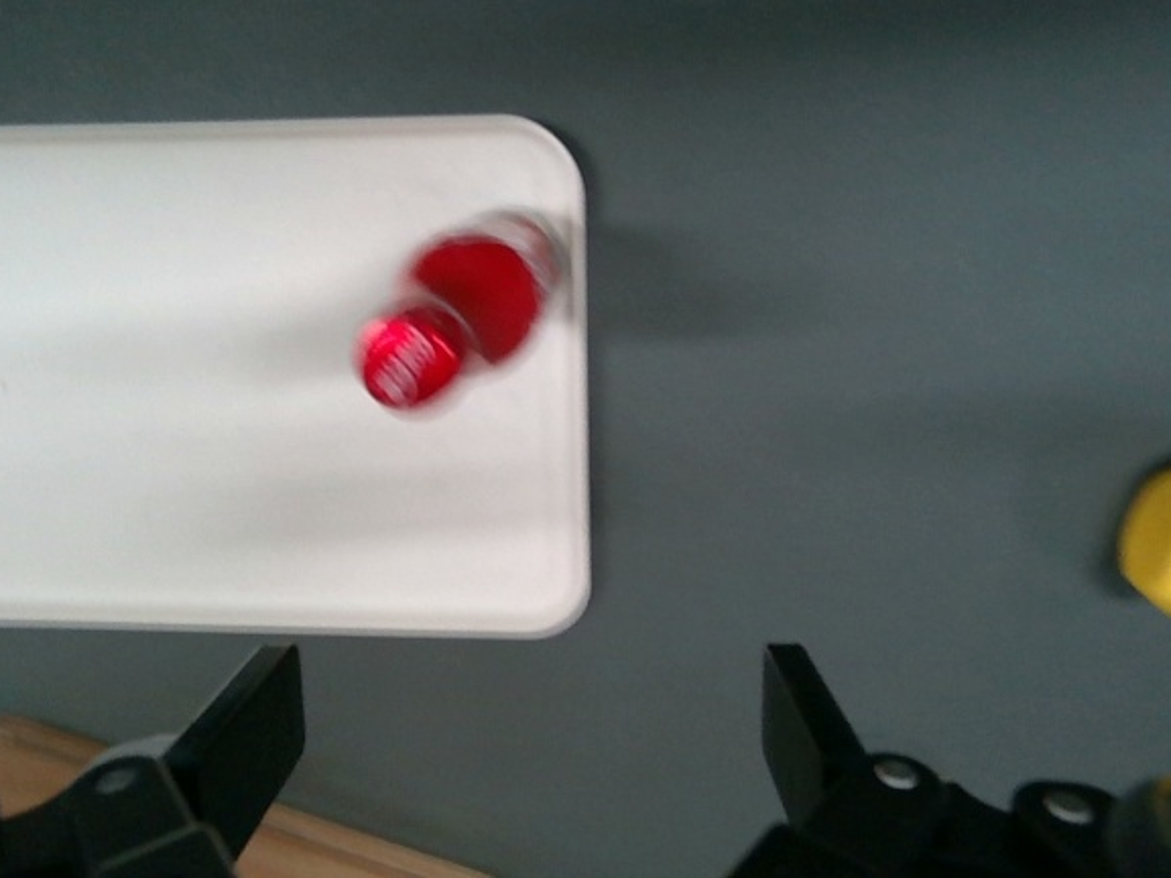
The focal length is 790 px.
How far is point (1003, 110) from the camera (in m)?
0.347
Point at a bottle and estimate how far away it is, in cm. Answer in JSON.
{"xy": [460, 316], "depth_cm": 22.2}
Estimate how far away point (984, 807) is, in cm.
9.5
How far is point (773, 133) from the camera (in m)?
0.354
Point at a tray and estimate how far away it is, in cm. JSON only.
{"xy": [157, 431], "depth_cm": 41.3}
